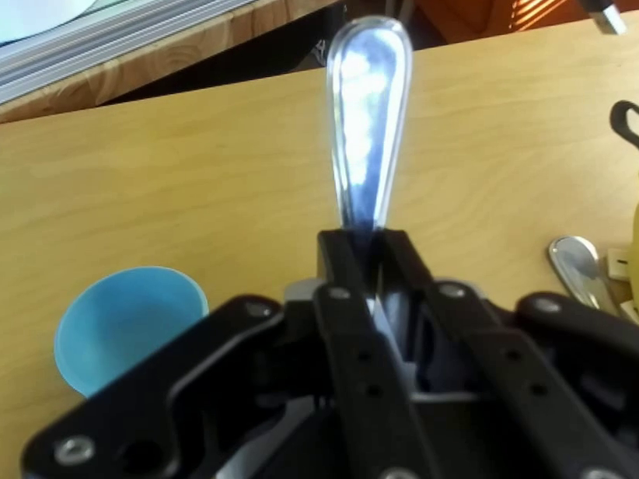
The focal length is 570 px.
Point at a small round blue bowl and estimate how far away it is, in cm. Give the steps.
Location: (124, 323)
Opposite edges: (56, 365), (186, 275)
Size in pixels = sqrt((186 - 56)^2 + (365 - 275)^2) = 158 px
Real size ≈ 7.1 cm
Distance = focal length * real size / size in pixels = 570 * 7.1 / 158 = 25.6 cm
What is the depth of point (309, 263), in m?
0.319
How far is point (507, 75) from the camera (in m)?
0.439
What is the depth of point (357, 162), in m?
0.163
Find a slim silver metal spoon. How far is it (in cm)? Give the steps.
Location: (371, 95)
Opposite edges: (369, 15), (369, 229)
Size in pixels = 229 - 15 = 214 px
Real size ≈ 6.0 cm
Distance = focal length * real size / size in pixels = 570 * 6.0 / 214 = 16.0 cm
